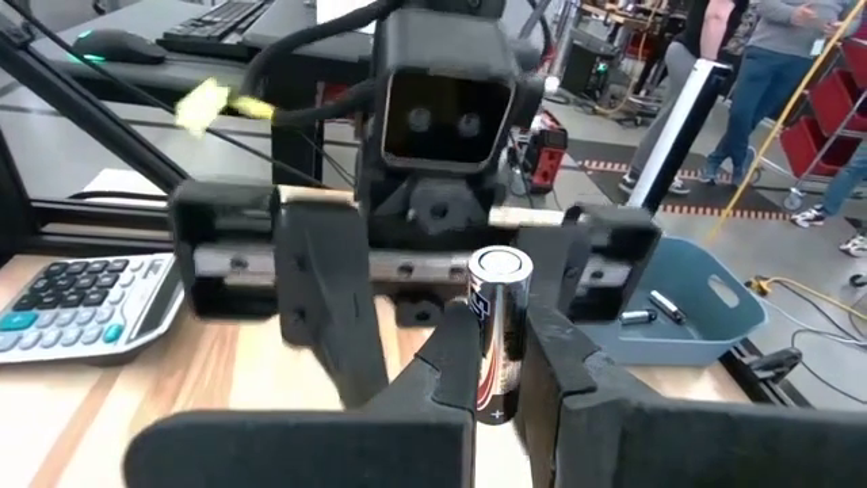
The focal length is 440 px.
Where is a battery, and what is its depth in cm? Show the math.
Pixel: (501, 265)
Edges: (499, 246), (499, 423)
Span in the image = 423 - 246 = 177 px
Actual span ≈ 4.1 cm
Depth = focal length × actual span / span in the image = 440 × 4.1 / 177 = 10.2 cm
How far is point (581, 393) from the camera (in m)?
0.06
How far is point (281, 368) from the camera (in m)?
0.37
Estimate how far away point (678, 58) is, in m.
2.33
